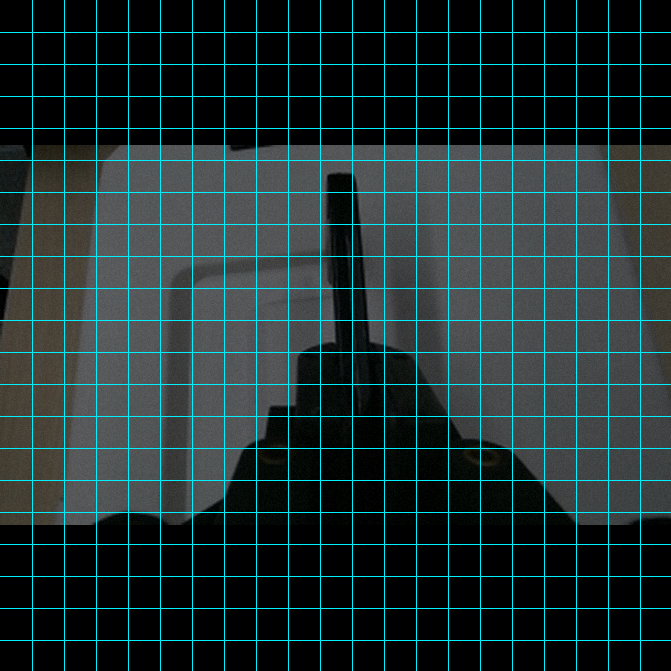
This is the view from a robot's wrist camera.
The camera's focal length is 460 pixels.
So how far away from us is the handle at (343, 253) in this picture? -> Around 0.103 meters.
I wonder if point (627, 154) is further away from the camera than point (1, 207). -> No.
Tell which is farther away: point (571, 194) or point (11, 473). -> Point (11, 473) is farther.
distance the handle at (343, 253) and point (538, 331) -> Around 0.077 meters, point to point.
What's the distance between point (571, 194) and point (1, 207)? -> They're about 1.429 meters apart.
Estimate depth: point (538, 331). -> It's about 0.146 meters away.
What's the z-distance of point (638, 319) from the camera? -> 0.143 meters, roughly.
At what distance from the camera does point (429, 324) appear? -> Around 0.150 meters.
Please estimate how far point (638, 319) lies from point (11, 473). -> I'd say 0.349 meters.
